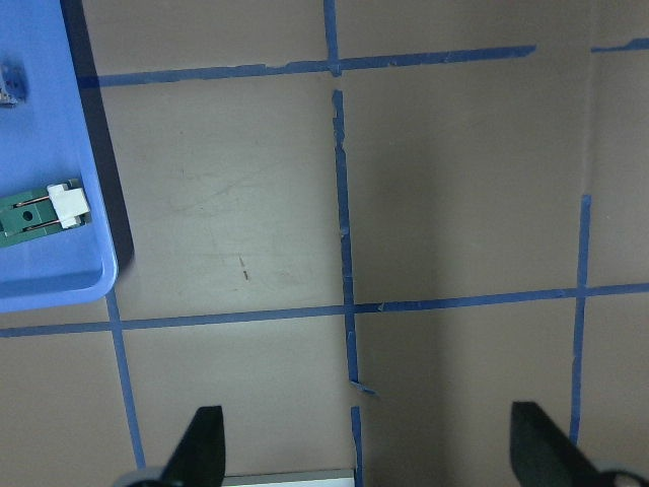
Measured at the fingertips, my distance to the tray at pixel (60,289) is 40 cm.
